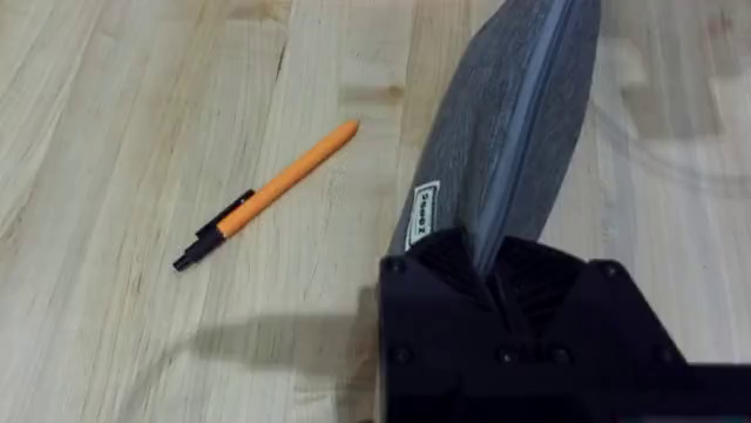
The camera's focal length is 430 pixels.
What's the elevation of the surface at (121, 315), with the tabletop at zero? 0.0 cm
